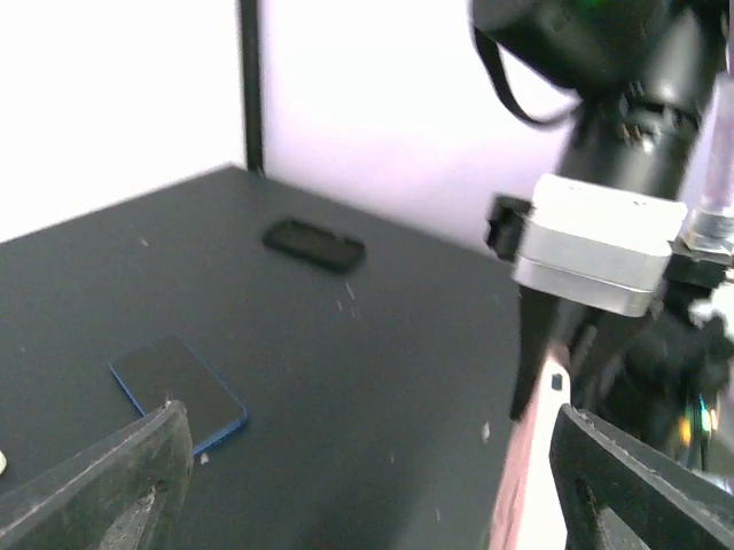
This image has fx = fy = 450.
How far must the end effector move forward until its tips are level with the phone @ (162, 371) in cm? ~28.7 centimeters
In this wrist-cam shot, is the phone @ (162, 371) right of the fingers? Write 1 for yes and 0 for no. 0
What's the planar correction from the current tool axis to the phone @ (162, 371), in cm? left by 21.0 centimeters and down by 20.6 centimeters
